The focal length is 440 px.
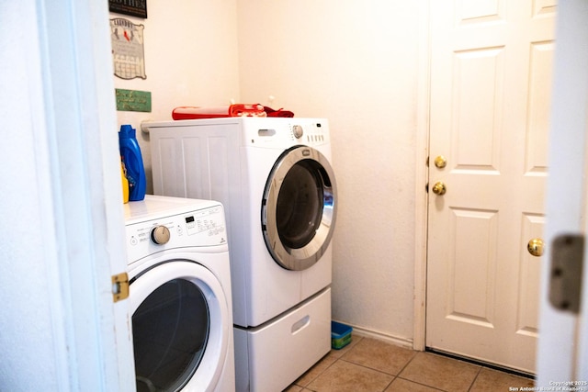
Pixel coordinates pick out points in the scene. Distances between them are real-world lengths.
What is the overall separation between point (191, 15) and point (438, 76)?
1.36m

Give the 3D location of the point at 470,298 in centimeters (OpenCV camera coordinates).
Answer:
(86, 50, 215)

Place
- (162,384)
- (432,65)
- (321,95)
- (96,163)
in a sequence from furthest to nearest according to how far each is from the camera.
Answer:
(321,95) → (432,65) → (162,384) → (96,163)

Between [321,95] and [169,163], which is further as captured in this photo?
[321,95]

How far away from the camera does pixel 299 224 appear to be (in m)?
2.09

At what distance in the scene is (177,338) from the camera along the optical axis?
1.54m

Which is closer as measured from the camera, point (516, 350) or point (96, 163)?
point (96, 163)

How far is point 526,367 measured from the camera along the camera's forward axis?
2.04 meters

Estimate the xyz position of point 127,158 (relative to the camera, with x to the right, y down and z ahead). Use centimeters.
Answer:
(-69, -16, 184)

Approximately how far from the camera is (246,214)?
1755 millimetres

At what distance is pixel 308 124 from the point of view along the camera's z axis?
203 cm

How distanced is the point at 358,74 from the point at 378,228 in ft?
2.70

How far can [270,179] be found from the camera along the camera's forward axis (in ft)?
5.90

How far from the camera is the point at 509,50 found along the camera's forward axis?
193cm

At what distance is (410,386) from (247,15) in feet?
7.31

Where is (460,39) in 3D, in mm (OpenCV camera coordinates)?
(763, -714, 2027)

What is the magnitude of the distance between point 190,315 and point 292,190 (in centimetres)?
73

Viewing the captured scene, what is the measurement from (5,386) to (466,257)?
1872 mm

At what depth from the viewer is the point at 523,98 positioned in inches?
75.7

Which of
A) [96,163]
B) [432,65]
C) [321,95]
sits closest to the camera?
[96,163]

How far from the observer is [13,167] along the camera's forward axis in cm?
95

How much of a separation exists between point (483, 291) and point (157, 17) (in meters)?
2.10

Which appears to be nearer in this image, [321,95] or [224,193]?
[224,193]
